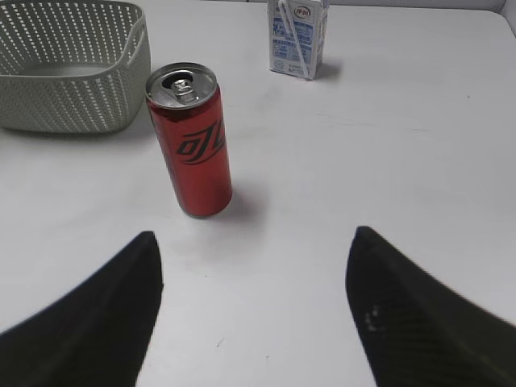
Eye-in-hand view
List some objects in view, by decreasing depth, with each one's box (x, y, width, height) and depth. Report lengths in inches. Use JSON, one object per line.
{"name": "gray plastic basket", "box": [0, 0, 150, 133], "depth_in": 21.7}
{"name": "milk carton", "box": [268, 0, 61, 80], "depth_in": 18.3}
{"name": "red soda can", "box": [146, 63, 86, 154], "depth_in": 11.0}

